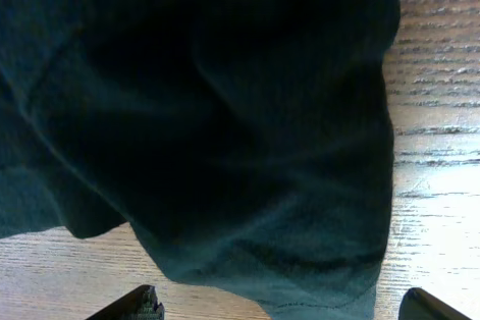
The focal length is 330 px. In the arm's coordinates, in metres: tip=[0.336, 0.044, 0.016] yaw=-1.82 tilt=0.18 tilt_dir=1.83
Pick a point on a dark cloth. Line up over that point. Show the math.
Dark cloth: at (181, 116)
Where the gripper would land: (281, 291)
Offset right in the picture ≈ -0.024 m
Offset up in the picture ≈ 0.052 m
Picture right, in the arm's axes = (cos(yaw), sin(yaw)) = (cos(-1.82), sin(-1.82)) = (-0.247, -0.969)
Picture up, in the arm's axes = (-sin(yaw), cos(yaw)) = (0.969, -0.247)
Move = offset right · picture right + offset up · picture up = -0.024 · (-0.247, -0.969) + 0.052 · (0.969, -0.247) = (0.056, 0.010) m
Target = tip + move = (0.336, 0.044) + (0.056, 0.010) = (0.392, 0.054) m
Length of the move = √(0.056² + 0.010²) = 0.057 m
Lined up to begin with (within 0.02 m)? 0.057 ≥ 0.02, so no
